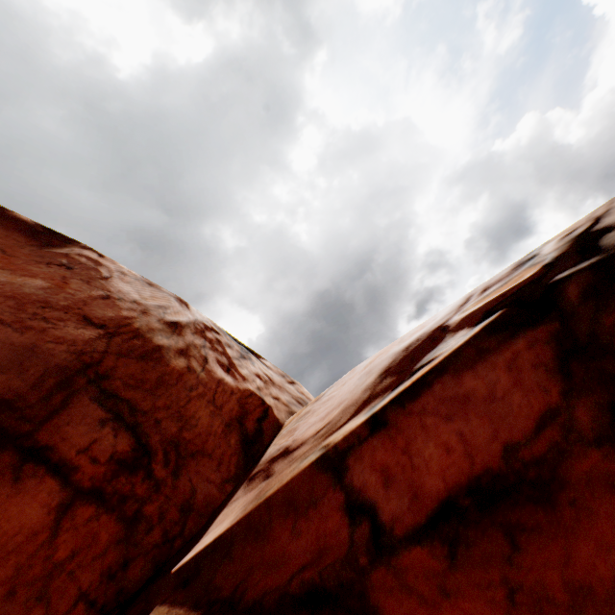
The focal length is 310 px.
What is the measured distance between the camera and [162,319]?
696 cm

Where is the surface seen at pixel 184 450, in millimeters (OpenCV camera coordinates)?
(-2183, 2523, 5438)

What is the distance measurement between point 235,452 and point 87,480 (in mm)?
2470

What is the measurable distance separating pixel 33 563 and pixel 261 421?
3.96 metres

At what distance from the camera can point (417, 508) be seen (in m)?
2.86

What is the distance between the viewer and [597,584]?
2.06 meters

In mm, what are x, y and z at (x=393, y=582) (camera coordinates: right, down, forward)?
(730, 2336, 2609)

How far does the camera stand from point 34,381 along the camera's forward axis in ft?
14.3

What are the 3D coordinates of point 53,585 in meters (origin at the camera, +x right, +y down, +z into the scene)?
(-3.11, 3.41, 3.77)

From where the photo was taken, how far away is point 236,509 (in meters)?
4.53

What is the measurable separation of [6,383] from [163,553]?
3284 mm

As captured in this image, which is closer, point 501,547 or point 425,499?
point 501,547

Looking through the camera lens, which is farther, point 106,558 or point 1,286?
point 1,286

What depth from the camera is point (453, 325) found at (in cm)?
448

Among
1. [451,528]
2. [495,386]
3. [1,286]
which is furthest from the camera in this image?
[1,286]

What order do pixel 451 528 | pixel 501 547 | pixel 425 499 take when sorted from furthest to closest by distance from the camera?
pixel 425 499
pixel 451 528
pixel 501 547

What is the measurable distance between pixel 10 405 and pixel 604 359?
6809mm

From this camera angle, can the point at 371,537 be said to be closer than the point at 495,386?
Yes

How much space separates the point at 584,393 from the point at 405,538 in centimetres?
205

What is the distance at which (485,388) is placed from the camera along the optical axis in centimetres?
316

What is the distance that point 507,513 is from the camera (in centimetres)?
251

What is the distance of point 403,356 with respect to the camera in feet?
16.9

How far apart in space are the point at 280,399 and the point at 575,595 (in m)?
6.52
